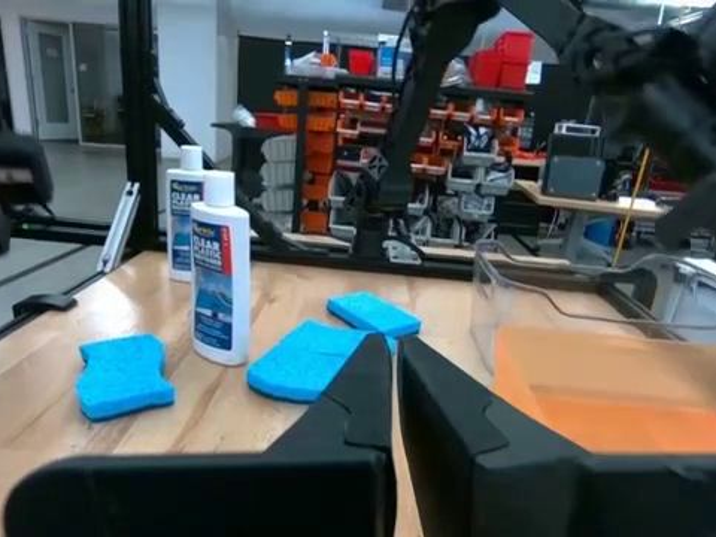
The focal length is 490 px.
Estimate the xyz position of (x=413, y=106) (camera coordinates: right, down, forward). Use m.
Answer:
(0.073, -0.214, 0.643)

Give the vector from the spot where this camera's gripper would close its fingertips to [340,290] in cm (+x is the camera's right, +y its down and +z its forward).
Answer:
(-3.3, 1.2, 58.1)

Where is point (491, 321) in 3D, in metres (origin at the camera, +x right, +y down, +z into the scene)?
(0.138, 0.055, 0.505)

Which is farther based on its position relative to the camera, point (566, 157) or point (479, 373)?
point (566, 157)

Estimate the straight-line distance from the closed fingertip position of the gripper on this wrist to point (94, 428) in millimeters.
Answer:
328

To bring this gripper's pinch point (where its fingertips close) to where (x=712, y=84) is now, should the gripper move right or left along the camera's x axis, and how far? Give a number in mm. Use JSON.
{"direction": "right", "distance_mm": 247}

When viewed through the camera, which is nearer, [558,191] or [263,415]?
[263,415]

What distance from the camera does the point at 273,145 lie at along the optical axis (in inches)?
80.65

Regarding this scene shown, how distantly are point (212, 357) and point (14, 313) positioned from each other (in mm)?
234

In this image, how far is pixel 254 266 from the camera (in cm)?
75.3

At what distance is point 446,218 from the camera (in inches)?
88.42

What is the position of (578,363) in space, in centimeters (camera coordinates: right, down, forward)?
(20.1, 8.7, 44.5)

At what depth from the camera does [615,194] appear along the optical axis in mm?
2423

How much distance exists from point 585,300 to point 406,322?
1.055 ft

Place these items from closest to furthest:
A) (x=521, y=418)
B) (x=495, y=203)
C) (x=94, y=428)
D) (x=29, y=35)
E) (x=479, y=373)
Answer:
(x=521, y=418) → (x=94, y=428) → (x=479, y=373) → (x=495, y=203) → (x=29, y=35)

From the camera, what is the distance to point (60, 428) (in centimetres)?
34.4

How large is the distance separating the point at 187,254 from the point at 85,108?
4490 mm

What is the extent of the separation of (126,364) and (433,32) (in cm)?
49.4

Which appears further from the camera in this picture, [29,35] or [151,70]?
[29,35]

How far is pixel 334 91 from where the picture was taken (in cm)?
213.8

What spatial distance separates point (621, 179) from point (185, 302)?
243.6 centimetres

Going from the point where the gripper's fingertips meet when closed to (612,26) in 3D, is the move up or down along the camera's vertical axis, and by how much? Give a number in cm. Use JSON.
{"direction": "up", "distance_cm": 21.6}

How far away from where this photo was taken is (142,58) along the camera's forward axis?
662 mm

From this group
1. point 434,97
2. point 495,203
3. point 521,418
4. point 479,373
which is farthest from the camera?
point 495,203

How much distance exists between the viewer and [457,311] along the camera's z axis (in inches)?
25.97

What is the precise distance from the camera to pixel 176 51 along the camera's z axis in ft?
10.255

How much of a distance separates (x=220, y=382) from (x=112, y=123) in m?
4.669
